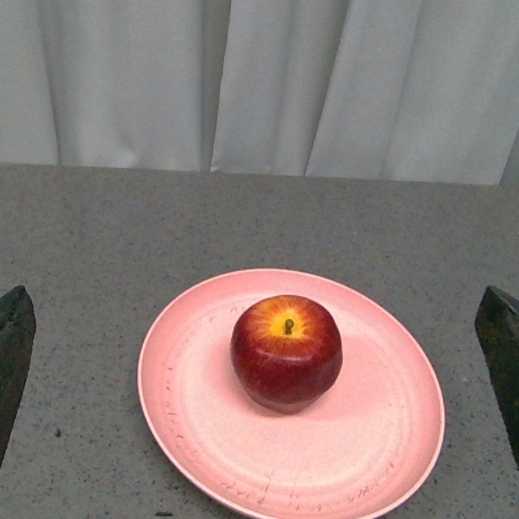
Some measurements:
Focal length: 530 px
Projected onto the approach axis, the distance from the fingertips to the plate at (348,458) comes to 6 inches.
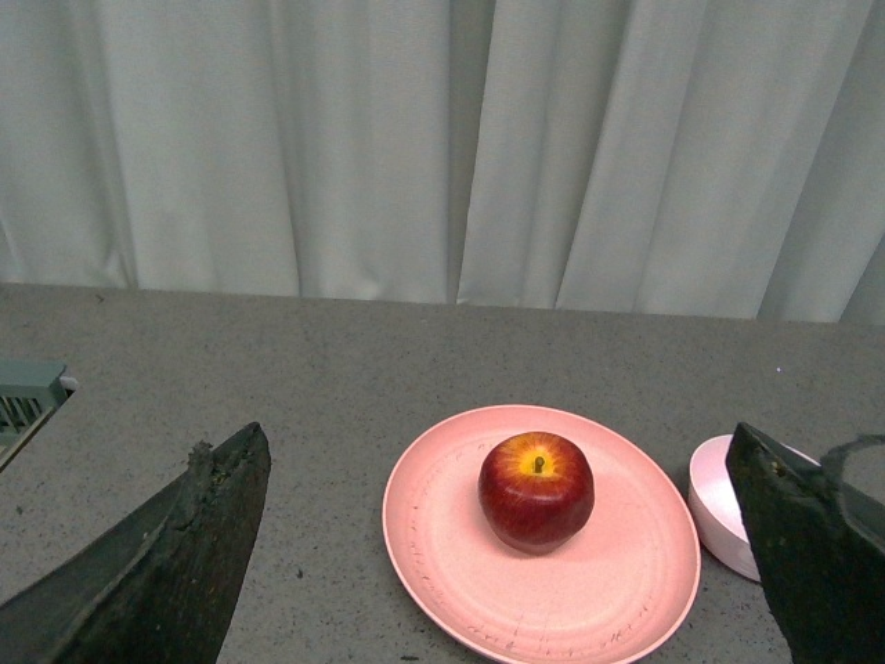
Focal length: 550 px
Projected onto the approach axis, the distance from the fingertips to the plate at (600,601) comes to 6 inches.
